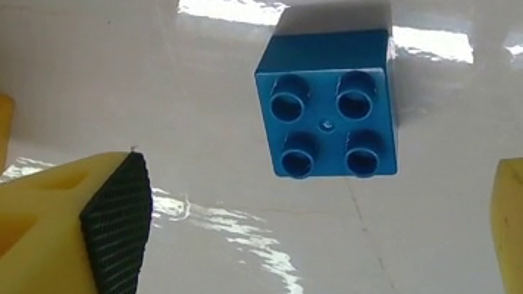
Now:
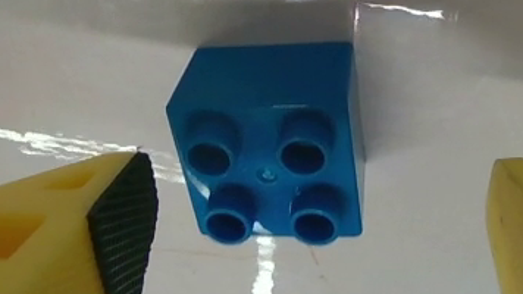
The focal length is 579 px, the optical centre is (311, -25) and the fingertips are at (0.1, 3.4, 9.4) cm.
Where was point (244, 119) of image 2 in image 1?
[311, 82]
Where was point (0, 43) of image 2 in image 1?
[125, 35]
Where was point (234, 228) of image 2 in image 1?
[302, 165]
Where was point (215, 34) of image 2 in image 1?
[286, 25]
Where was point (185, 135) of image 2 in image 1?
[268, 92]
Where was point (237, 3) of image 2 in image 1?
[303, 1]
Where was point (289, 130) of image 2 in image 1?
[344, 86]
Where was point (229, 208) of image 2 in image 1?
[299, 148]
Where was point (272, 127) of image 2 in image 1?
[332, 87]
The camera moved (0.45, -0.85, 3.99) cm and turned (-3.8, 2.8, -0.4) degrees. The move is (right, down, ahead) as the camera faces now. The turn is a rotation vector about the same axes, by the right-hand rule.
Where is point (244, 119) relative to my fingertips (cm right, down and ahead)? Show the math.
In image 1: (311, 82)
Lens distortion: small
With the camera's turn undone = (311, 82) rotated by (3.8, -2.8, 0.4) degrees = (282, 43)
Parallax in y = 43 - 119 = -76 px
Pixels from centre = 43 - (-25) = 68 px
Depth = (focal length · move down - pixels from centre · move ahead) / parallax = (579 · (-0.85) - 68 · 3.99) / (-76) = (-492.15 - 271.32) / (-76) = -763.47 / (-76) = 10.0 cm
Right of the camera = (x - centre x) · depth / focal length = (244 - 311) · 10.0 / 579 = -1.2 cm
Down from the camera = (y - centre y) · depth / focal length = (119 - (-25)) · 10.0 / 579 = 2.5 cm
Offset = (right, down, depth) - fingertips = (-1.2, 2.5, 10.0) - (0.1, 3.4, 9.4) = (-1.3, -0.9, 0.6) cm
Between the fingers? maybe
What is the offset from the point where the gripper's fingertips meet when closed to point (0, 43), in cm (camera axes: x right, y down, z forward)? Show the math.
In image 1: (125, 35)
Lens distortion: small
With the camera's turn undone = (125, 35) rotated by (3.8, -2.8, 0.4) degrees = (94, -4)
Parallax in x = 94 - 0 = 94 px
Pixels from centre = 94 - 311 = -217 px
Depth = (focal length · move right - pixels from centre · move ahead) / parallax = (579 · 0.45 - (-217) · 3.99) / 94 = (260.55 - (-865.83)) / 94 = 1126.38 / 94 = 12.0 cm
Right of the camera = (x - centre x) · depth / focal length = (0 - 311) · 12.0 / 579 = -6.4 cm
Down from the camera = (y - centre y) · depth / focal length = (43 - (-25)) · 12.0 / 579 = 1.4 cm
Offset = (right, down, depth) - fingertips = (-6.4, 1.4, 12.0) - (0.1, 3.4, 9.4) = (-6.5, -2.0, 2.6) cm
Between the fingers? no
